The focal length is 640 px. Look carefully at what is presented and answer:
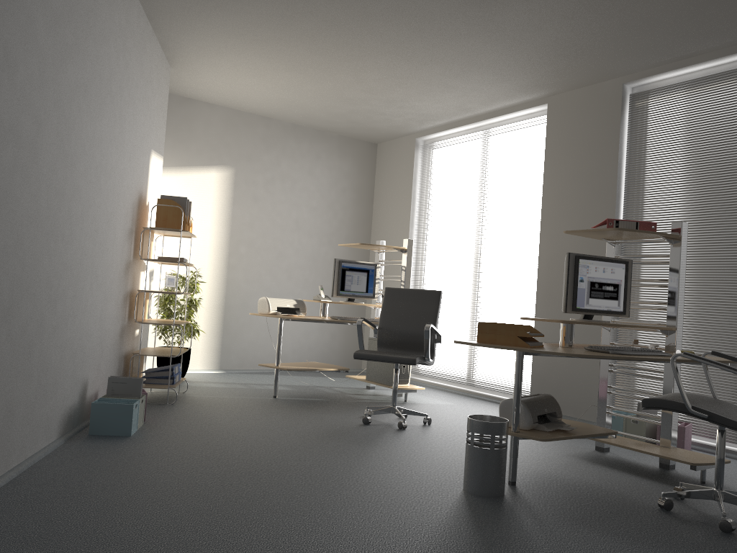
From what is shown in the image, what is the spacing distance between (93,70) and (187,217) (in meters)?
1.86

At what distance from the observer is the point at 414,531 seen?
2597mm

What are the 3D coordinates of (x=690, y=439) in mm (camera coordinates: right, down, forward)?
(2351, 1190, 4659)

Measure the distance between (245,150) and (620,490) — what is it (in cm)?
546

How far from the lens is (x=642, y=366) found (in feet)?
17.0

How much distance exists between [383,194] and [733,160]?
4299 mm

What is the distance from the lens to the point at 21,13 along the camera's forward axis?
2.70 m

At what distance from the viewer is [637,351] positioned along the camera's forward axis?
3477 mm

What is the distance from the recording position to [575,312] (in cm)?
396

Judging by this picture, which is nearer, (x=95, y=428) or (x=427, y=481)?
(x=427, y=481)

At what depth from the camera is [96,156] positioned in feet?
12.8

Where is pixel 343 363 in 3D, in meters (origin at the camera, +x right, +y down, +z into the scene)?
(-0.32, 1.11, 8.15)

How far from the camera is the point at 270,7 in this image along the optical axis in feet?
15.2

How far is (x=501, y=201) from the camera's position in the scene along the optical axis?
664 centimetres

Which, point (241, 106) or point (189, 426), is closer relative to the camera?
point (189, 426)

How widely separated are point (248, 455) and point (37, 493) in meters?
1.16

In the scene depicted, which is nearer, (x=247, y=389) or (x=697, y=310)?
(x=697, y=310)

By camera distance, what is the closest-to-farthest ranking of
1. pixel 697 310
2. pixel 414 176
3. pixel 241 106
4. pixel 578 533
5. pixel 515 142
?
pixel 578 533 < pixel 697 310 < pixel 515 142 < pixel 241 106 < pixel 414 176

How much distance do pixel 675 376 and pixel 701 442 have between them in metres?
2.10

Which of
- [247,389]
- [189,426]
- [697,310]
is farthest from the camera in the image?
[247,389]

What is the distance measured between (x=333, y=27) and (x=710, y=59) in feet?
9.44

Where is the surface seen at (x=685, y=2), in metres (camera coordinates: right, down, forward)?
(2.05, -1.77, 4.13)

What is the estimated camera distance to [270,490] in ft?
9.86
